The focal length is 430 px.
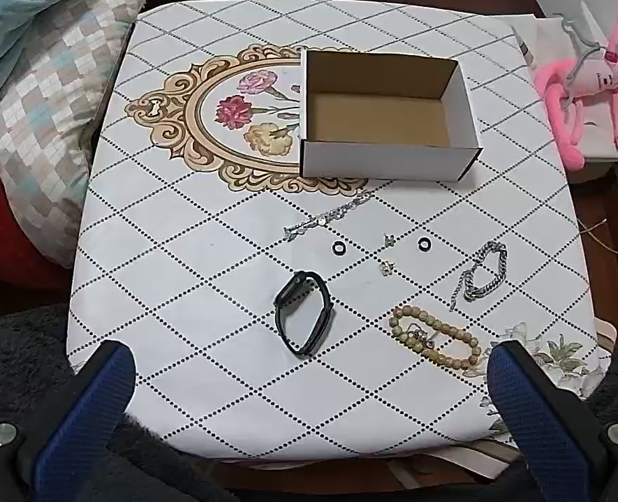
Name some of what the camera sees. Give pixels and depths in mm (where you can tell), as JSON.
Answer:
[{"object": "wooden bead bracelet", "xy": [434, 339]}, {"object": "black band", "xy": [303, 322]}, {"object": "silver link bracelet", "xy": [483, 278]}, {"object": "patterned table", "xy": [193, 275], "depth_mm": 408}, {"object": "thin silver chain", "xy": [331, 216]}, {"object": "empty white cardboard box", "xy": [387, 118], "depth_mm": 473}]

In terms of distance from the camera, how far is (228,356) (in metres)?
0.39

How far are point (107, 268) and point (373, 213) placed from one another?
0.918 ft

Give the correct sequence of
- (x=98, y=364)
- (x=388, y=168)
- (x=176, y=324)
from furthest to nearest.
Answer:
(x=388, y=168) > (x=176, y=324) > (x=98, y=364)

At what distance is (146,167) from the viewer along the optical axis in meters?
0.44

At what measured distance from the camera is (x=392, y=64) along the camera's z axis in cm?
43.5

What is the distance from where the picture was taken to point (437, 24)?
0.54 meters

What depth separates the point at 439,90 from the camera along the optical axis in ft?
1.54

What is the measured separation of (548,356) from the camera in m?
0.40

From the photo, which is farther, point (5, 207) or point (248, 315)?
point (5, 207)

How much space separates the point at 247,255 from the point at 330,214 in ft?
0.31

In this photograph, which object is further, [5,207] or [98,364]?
[5,207]

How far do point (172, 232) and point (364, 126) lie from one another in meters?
0.24

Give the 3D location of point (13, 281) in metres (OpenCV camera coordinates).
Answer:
(-0.501, 0.061, 0.604)

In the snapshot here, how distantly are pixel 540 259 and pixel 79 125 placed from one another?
572mm

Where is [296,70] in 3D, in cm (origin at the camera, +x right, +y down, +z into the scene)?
(-1.6, -22.2, 49.4)

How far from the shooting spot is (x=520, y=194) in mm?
453

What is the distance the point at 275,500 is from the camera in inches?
15.02
